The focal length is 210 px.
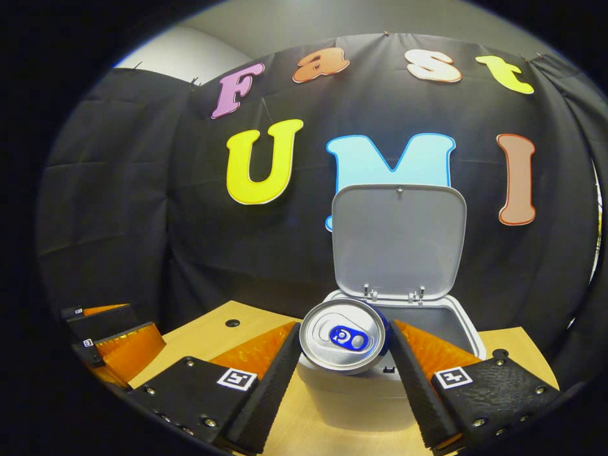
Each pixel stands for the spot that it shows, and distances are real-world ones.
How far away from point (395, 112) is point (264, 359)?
2.003ft

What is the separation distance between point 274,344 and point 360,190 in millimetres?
229

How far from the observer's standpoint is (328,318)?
0.13 metres

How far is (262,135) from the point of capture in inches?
24.55

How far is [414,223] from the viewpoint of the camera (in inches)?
9.88

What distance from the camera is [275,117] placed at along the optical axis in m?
0.60

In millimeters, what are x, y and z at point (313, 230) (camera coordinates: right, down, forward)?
(25, 7, 577)

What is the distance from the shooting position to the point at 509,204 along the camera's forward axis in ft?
1.09

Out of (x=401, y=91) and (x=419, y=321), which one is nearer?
(x=419, y=321)

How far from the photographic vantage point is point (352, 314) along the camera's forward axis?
128 millimetres

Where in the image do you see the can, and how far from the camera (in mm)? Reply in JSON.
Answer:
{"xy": [343, 334], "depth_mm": 119}

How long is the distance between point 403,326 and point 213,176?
79.2cm

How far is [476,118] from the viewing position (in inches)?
13.14

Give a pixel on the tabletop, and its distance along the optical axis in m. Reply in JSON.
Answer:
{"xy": [204, 341], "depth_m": 0.511}

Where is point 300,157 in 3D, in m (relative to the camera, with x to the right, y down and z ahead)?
(-0.016, -0.229, 0.568)

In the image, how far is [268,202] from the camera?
63.0cm

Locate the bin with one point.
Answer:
(348, 393)

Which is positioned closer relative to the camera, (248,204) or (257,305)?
(248,204)

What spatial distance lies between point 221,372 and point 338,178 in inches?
20.18

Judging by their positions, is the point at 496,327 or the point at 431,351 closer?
the point at 431,351
